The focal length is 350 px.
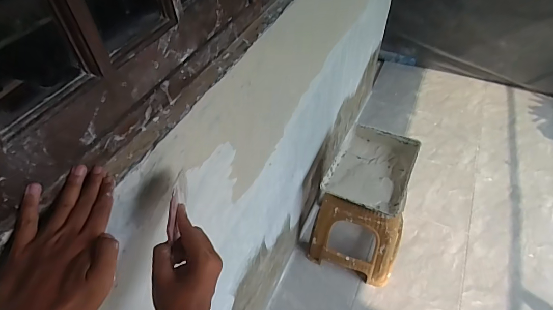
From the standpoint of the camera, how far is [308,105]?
1.03 m

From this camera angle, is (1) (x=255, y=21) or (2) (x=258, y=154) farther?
(2) (x=258, y=154)

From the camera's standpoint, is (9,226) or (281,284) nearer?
(9,226)

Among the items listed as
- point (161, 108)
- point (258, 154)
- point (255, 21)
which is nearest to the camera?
point (161, 108)

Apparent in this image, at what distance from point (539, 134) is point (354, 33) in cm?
133.8

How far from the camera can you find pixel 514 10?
1.76 metres

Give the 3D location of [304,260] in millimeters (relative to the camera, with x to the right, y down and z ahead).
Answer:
(122, 468, 1528)

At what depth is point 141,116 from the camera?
1.465ft

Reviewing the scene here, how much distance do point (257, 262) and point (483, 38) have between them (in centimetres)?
181.4

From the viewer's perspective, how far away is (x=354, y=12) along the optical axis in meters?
1.16

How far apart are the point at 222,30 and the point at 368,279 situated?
123.5 centimetres

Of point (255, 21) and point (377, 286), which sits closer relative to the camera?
point (255, 21)

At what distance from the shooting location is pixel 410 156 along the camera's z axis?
1.27 m

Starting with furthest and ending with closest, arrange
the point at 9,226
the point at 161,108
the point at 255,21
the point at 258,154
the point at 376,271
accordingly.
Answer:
1. the point at 376,271
2. the point at 258,154
3. the point at 255,21
4. the point at 161,108
5. the point at 9,226

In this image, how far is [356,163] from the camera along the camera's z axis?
130.0 cm

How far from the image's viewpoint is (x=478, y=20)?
1902 mm

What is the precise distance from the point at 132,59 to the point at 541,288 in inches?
67.18

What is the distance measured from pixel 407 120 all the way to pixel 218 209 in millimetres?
1640

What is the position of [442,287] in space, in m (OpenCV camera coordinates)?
(0.677, 0.542, 1.415)

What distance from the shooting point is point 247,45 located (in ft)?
1.92

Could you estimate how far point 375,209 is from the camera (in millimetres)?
1148

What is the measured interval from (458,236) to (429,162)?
0.42 meters

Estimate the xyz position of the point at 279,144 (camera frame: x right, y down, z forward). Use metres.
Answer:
(0.007, -0.027, 0.893)
